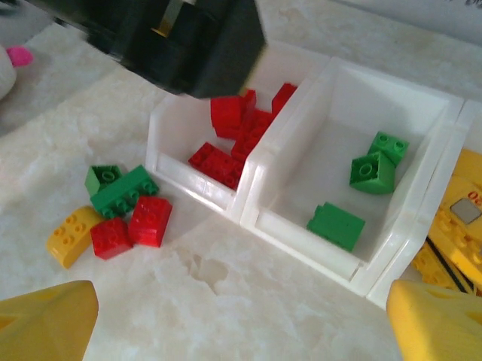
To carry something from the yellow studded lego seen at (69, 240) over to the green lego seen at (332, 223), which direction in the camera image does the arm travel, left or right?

right

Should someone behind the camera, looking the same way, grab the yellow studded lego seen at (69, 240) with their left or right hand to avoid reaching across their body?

left

